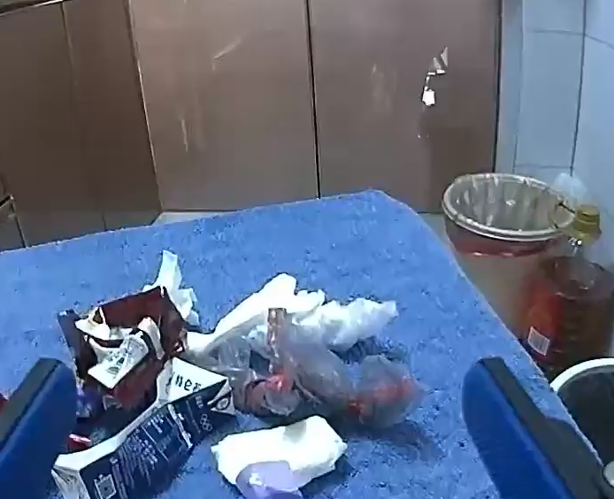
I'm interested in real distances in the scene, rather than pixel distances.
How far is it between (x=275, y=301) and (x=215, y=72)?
1.003 meters

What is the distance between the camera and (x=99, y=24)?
42.66 inches

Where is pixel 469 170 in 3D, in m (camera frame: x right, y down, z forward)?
(0.416, -0.197, 1.341)

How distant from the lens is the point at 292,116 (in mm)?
1318

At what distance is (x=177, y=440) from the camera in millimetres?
321

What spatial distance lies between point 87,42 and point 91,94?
0.380 ft

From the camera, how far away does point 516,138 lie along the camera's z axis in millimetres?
1128

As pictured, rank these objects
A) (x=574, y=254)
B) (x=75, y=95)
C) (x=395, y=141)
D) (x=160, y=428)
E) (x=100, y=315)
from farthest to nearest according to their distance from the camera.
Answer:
1. (x=395, y=141)
2. (x=75, y=95)
3. (x=574, y=254)
4. (x=100, y=315)
5. (x=160, y=428)

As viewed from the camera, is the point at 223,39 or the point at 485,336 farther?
the point at 223,39

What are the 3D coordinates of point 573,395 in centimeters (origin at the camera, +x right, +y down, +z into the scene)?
(35.1, 19.4, 63.8)

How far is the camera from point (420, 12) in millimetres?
1151

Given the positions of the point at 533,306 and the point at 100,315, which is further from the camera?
the point at 533,306

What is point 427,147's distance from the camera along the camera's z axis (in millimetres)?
1321

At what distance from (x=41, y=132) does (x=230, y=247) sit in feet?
1.920

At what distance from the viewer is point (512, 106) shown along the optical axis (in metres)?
1.135

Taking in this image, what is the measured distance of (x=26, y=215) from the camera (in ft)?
2.898

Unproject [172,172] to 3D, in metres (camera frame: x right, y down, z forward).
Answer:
(-0.363, -0.206, 1.437)

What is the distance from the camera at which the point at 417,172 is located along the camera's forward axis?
4.456 ft

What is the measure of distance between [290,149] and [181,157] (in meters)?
0.295

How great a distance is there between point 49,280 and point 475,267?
765mm

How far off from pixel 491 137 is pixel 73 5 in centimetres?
101.9

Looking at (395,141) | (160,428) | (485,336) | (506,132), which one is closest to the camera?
(160,428)

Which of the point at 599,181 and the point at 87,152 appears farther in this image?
the point at 87,152
